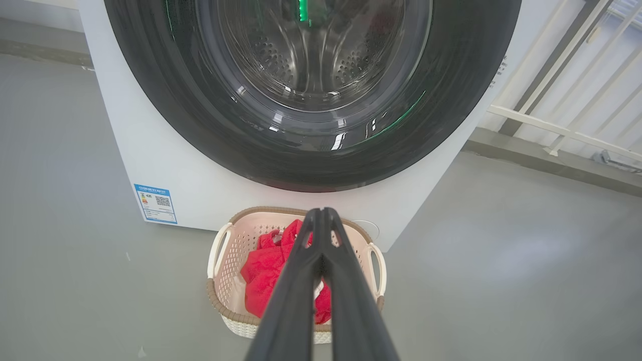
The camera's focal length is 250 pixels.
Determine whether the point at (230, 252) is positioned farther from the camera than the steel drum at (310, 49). yep
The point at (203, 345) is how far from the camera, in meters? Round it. 0.45
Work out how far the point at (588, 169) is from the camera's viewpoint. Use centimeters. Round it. 152
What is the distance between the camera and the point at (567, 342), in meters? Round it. 0.64
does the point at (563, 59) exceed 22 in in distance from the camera yep
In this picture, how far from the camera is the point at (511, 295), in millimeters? 721
